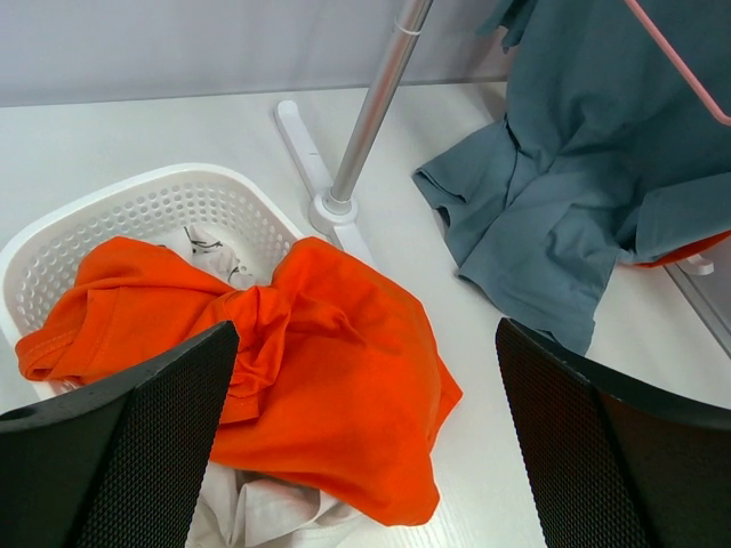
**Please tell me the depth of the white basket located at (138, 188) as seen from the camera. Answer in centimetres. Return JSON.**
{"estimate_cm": 41.8}

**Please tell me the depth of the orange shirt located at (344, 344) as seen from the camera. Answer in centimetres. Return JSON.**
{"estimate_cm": 35.6}

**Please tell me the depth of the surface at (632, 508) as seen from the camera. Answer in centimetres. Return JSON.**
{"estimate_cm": 7.4}

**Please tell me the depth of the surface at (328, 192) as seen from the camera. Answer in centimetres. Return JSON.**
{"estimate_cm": 52.2}

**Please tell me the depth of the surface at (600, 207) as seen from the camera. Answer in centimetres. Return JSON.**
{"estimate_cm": 61.7}

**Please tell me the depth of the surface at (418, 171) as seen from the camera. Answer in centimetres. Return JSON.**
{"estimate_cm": 62.0}

